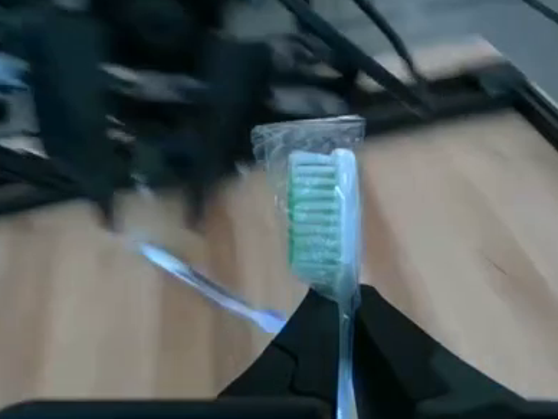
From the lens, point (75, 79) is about 160 millimetres away.
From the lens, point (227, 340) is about 356 millimetres away.
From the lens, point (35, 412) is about 35 millimetres away.
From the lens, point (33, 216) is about 504 millimetres away.
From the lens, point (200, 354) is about 351 millimetres away.
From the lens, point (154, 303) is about 394 millimetres away.
